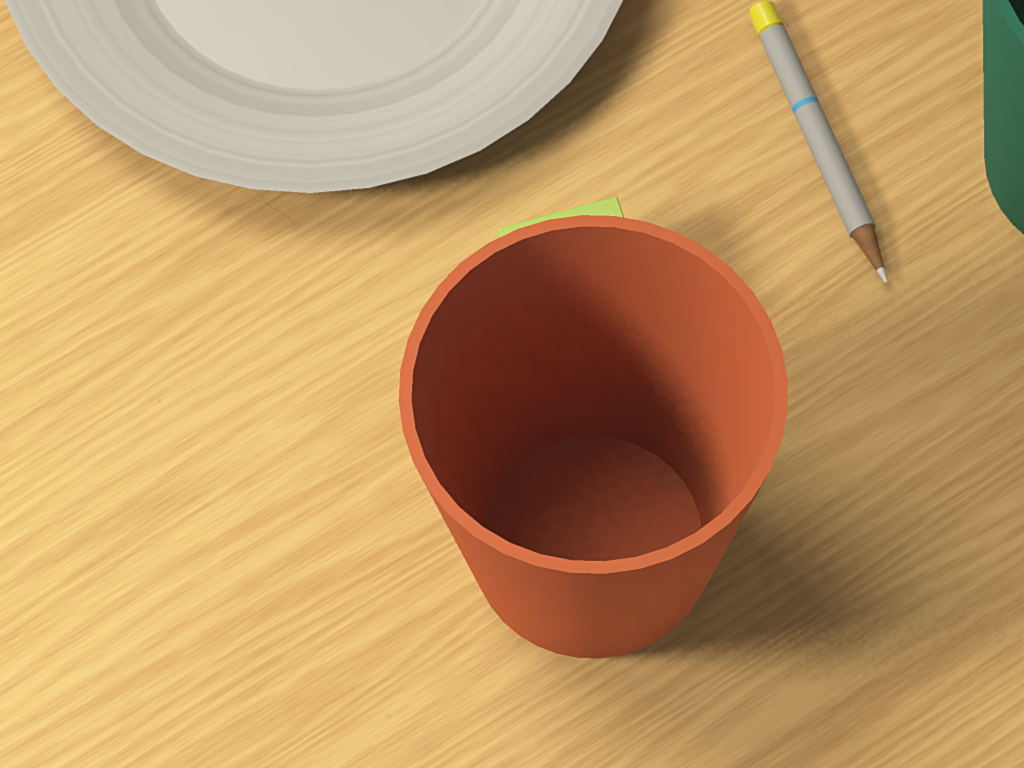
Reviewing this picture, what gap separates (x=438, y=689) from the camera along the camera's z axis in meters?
0.834

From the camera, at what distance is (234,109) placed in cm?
89.1

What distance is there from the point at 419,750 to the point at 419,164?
0.525 ft

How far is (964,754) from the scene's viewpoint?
2.704 ft

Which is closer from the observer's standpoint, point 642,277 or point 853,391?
point 642,277

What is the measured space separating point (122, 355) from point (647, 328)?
15.6cm

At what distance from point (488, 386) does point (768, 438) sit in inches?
3.62

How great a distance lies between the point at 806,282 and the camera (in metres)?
0.877

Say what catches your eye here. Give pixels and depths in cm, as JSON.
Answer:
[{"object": "cup", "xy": [593, 424], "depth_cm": 85.1}]

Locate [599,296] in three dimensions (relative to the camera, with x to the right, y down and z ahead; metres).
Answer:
(0.022, -0.022, 0.797)

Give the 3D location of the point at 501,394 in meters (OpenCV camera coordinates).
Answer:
(-0.003, 0.003, 0.821)

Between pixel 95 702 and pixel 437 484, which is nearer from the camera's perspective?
pixel 437 484

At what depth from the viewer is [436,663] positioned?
83.7 cm

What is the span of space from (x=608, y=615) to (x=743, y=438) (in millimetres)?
55

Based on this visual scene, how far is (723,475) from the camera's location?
81.5 centimetres

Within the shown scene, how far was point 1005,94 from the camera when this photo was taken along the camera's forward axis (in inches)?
32.07

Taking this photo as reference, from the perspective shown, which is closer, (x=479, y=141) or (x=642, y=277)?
(x=642, y=277)

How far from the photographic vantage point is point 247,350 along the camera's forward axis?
873 mm
